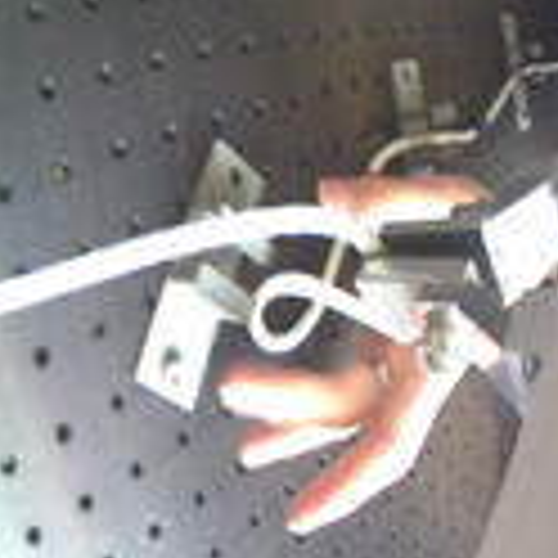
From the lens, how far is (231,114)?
215mm

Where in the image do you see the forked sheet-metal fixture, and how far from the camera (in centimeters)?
[186,335], 19.9 centimeters

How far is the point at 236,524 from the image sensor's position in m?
0.220

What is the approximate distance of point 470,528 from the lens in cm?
36.8

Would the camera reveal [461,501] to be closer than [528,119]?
Yes

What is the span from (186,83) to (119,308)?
0.078 meters

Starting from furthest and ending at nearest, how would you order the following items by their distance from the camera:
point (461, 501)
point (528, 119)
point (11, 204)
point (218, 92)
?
point (528, 119)
point (461, 501)
point (218, 92)
point (11, 204)

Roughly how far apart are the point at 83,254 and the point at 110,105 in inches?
1.80

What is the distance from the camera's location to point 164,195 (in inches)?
7.69

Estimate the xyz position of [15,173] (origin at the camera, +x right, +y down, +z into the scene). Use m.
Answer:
(-0.096, -0.029, 0.157)

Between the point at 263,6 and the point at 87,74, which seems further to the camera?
the point at 263,6

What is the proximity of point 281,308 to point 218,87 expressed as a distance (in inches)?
3.34

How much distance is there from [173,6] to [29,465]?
0.507ft

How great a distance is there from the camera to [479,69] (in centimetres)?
36.4

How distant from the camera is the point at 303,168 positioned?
0.796 feet

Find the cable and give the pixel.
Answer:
[155, 254]

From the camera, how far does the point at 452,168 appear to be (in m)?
0.333

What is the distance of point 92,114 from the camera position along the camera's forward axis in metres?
0.175

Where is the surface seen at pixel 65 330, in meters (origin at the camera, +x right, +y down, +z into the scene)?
(-0.081, 0.015, 0.170)
